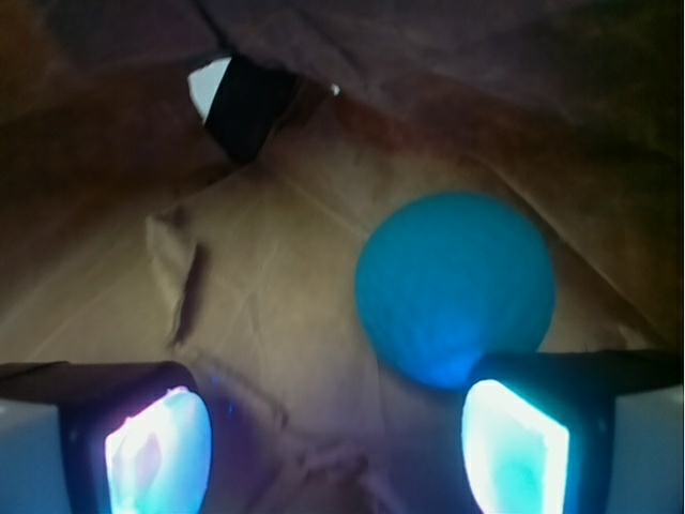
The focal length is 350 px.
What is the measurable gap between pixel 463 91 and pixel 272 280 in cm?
6.0

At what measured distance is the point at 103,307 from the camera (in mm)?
86

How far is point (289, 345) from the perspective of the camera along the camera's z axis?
8.5cm

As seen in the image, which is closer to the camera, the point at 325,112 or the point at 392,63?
the point at 392,63

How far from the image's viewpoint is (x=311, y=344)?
0.086m

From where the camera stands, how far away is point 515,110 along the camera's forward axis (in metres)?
0.066

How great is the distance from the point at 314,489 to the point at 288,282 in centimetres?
4.7

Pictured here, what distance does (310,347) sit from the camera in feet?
0.280

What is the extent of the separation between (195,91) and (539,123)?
0.083 meters

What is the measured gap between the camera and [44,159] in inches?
3.18

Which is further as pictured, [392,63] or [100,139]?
[100,139]

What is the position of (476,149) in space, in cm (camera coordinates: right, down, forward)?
(3.6, -2.7, 8.4)

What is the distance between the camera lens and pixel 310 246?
3.72 inches

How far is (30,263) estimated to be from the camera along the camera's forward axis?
86mm

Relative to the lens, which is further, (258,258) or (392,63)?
(258,258)

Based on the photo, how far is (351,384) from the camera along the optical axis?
3.26 inches

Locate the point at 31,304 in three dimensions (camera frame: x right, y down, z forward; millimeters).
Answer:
(-75, 11, 85)

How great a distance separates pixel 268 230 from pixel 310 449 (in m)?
0.054

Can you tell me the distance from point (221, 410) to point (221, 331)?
18 millimetres

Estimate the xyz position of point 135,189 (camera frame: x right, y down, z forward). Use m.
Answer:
(-0.053, -0.020, 0.096)

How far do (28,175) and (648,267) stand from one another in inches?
5.81
